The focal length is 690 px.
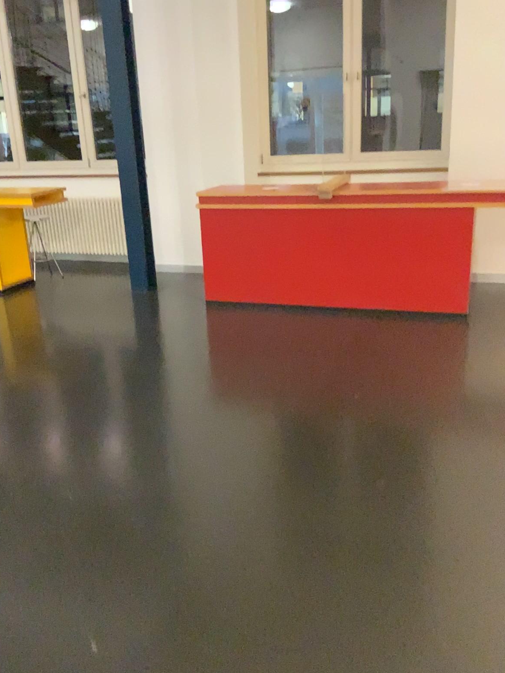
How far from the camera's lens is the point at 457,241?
473cm

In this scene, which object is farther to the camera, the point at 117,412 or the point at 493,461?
the point at 117,412

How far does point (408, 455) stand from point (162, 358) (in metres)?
1.83

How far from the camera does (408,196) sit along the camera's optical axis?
475 cm

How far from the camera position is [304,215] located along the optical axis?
497 cm

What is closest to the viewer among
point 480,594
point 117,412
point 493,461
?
point 480,594

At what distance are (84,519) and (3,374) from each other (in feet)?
5.94

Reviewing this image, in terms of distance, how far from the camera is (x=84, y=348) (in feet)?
14.7

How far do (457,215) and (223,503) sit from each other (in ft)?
9.50

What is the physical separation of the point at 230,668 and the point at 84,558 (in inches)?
29.1

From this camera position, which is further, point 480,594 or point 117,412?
point 117,412

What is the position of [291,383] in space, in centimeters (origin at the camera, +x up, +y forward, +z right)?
(-26, 381, 22)

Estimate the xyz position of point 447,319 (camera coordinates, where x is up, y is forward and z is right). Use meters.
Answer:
(0.12, 4.86, 1.37)

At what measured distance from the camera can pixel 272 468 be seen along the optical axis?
293 centimetres

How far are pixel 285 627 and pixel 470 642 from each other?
0.52 metres

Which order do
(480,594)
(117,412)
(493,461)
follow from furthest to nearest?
(117,412) > (493,461) > (480,594)

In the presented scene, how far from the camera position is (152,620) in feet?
6.79

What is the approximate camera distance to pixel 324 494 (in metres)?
2.71

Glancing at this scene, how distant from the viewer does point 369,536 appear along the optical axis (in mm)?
2435

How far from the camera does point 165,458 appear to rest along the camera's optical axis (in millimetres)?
3049

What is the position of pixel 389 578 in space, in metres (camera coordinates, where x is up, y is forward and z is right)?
(-0.78, 2.21, 0.44)

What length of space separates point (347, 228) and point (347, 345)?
1.02m
